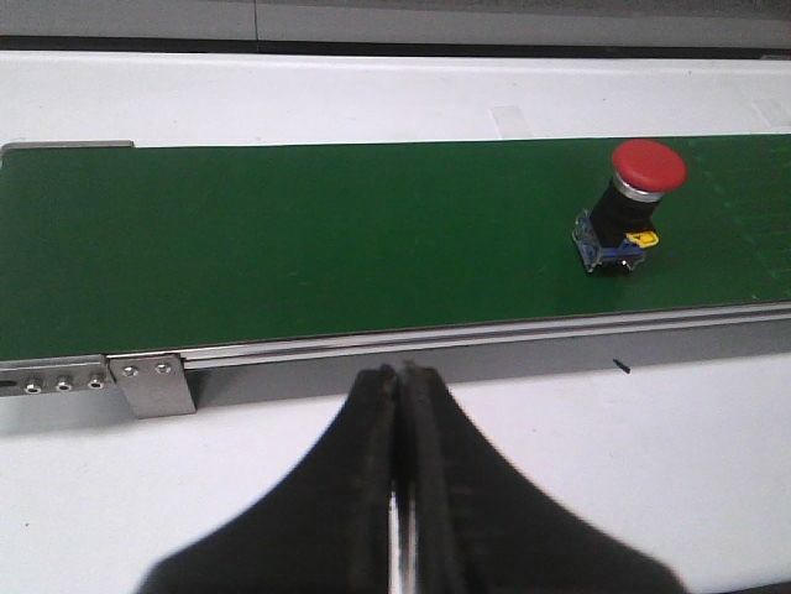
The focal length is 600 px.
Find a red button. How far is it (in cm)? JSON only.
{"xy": [649, 166], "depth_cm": 32.0}
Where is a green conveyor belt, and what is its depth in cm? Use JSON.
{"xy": [136, 248], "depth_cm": 34.2}
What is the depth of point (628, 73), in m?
0.626
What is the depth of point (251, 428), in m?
0.358
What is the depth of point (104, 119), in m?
0.499
